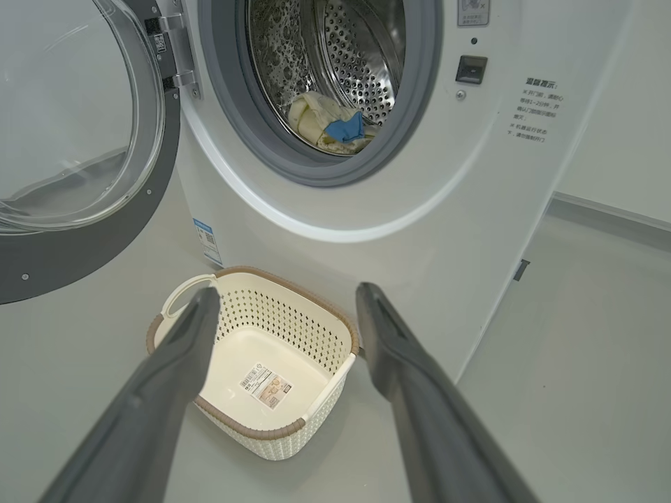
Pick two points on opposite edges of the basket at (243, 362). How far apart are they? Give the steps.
Actual size: about 23.2 cm
Edge pixels: (206, 415), (297, 286)
Size in pixels = sqrt((297 - 206)^2 + (415 - 286)^2) = 158 px
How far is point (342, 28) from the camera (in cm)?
60.7
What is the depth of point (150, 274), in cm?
81.8
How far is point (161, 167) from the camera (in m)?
0.541
